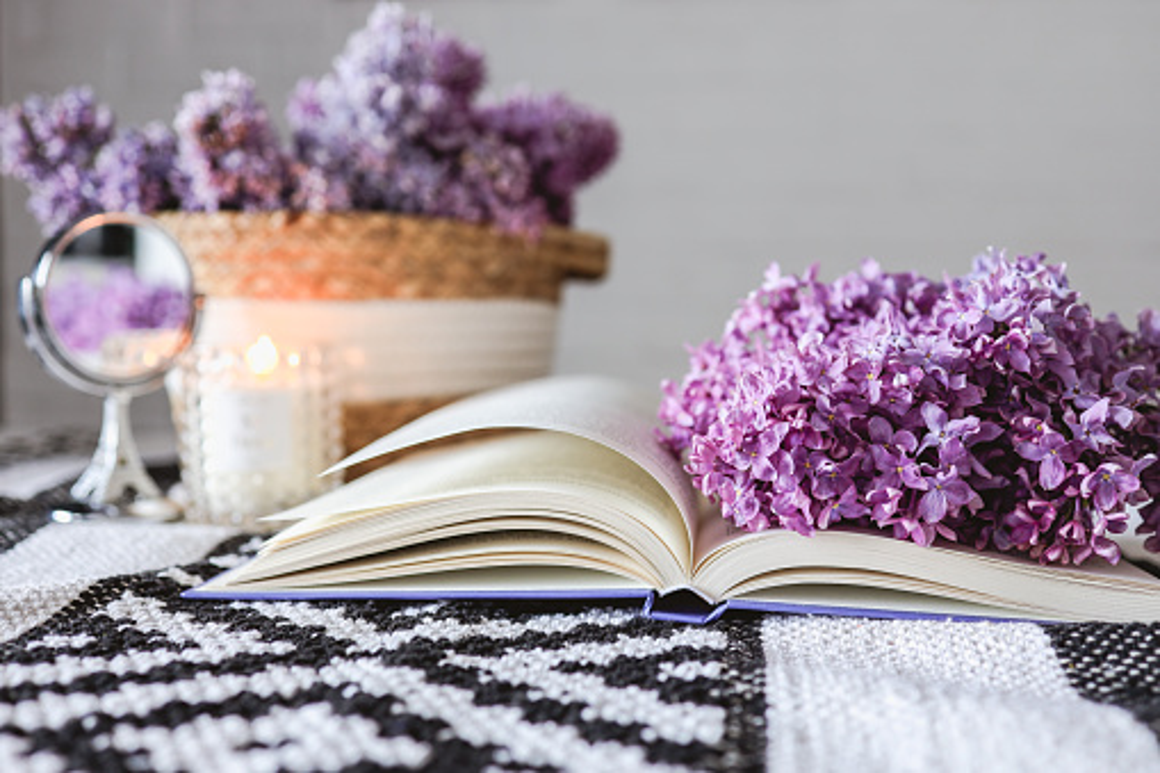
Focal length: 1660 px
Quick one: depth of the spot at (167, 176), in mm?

842 millimeters.

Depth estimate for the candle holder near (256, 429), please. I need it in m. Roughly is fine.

0.76 meters.

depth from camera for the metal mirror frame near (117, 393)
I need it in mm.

810 millimeters.

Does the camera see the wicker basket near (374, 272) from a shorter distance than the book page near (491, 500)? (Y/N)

N.

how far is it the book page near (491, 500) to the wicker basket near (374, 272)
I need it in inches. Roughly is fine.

11 inches.

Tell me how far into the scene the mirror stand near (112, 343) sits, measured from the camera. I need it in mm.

807 millimeters.

